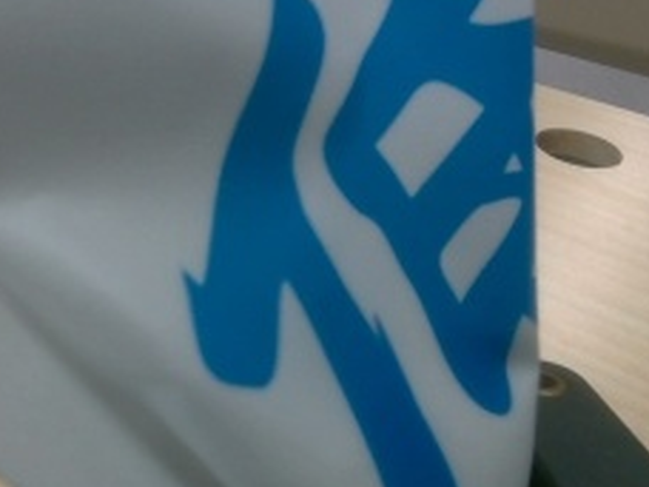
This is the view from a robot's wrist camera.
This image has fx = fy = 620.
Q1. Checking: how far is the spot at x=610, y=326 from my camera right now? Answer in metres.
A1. 0.228 metres

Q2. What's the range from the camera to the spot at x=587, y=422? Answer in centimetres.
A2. 7.1 centimetres

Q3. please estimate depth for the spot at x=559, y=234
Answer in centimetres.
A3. 27.3 centimetres

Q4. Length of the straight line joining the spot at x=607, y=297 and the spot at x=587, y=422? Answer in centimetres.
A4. 18.7 centimetres

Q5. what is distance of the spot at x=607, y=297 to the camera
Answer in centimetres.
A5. 24.1 centimetres

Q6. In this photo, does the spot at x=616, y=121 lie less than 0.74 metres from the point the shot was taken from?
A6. yes

